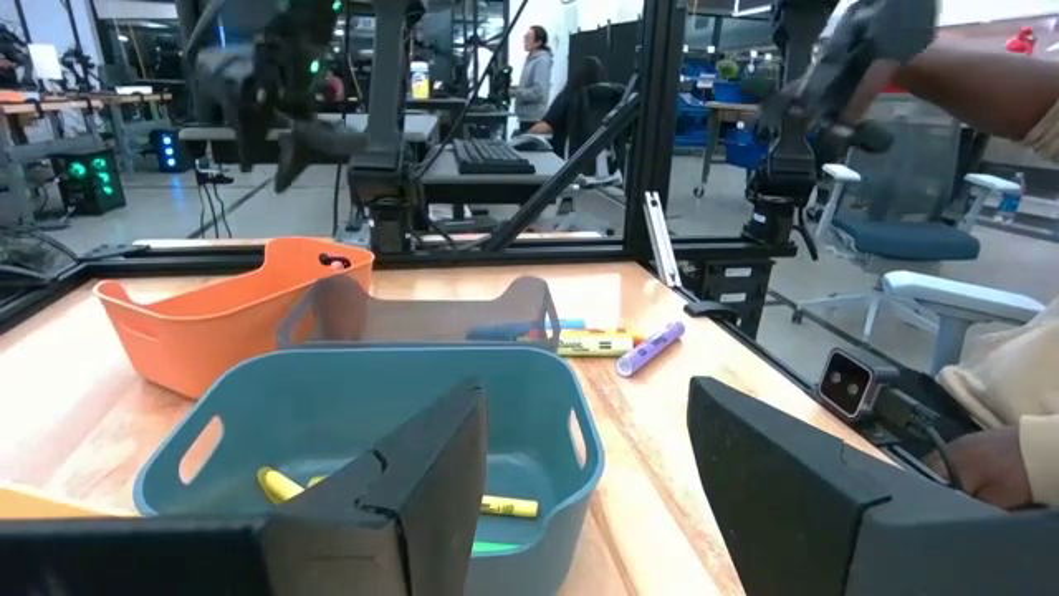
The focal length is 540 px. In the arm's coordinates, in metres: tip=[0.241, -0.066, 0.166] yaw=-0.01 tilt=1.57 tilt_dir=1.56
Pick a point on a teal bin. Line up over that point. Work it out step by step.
Teal bin: at (306, 403)
Spot straight below the gripper: below the picture
Error right in the picture ≈ -0.149 m
Error up in the picture ≈ 0.200 m
Picture right, in the arm's axes = (cos(yaw), sin(yaw)) = (cos(-0.01), sin(-0.01)) = (1.000, -0.010)
Picture up, in the arm's axes = (-sin(yaw), cos(yaw)) = (0.010, 1.000)
Move = error right × picture right + error up × picture up = -0.149 × (1.000, -0.010) + 0.200 × (0.010, 1.000) = (-0.147, 0.201) m
Goal = tip + move = (0.241, -0.066) + (-0.147, 0.201) = (0.094, 0.135) m
Distance to move = √((-0.147)² + 0.201²) = 0.249 m
Already lined up (within 0.02 m)? 0.249 ≥ 0.02, so no
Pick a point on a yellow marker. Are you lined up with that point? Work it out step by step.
Yellow marker: at (513, 507)
Spot straight below the gripper: below the picture
Error right in the picture ≈ -0.016 m
Error up in the picture ≈ 0.161 m
Picture right, in the arm's axes = (cos(yaw), sin(yaw)) = (cos(-0.01), sin(-0.01)) = (1.000, -0.010)
Picture up, in the arm's axes = (-sin(yaw), cos(yaw)) = (0.010, 1.000)
Move = error right × picture right + error up × picture up = -0.016 × (1.000, -0.010) + 0.161 × (0.010, 1.000) = (-0.014, 0.161) m
Goal = tip + move = (0.241, -0.066) + (-0.014, 0.161) = (0.227, 0.095) m
Distance to move = √((-0.014)² + 0.161²) = 0.162 m
Lined up (within 0.02 m)? 0.162 ≥ 0.02, so no
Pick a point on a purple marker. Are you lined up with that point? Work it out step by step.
Purple marker: at (652, 346)
Spot straight below the gripper: below the picture
Error right in the picture ≈ 0.109 m
Error up in the picture ≈ 0.372 m
Picture right, in the arm's axes = (cos(yaw), sin(yaw)) = (cos(-0.01), sin(-0.01)) = (1.000, -0.010)
Picture up, in the arm's axes = (-sin(yaw), cos(yaw)) = (0.010, 1.000)
Move = error right × picture right + error up × picture up = 0.109 × (1.000, -0.010) + 0.372 × (0.010, 1.000) = (0.113, 0.371) m
Goal = tip + move = (0.241, -0.066) + (0.113, 0.371) = (0.354, 0.305) m
Distance to move = √(0.113² + 0.371²) = 0.388 m
Lined up (within 0.02 m)? 0.388 ≥ 0.02, so no
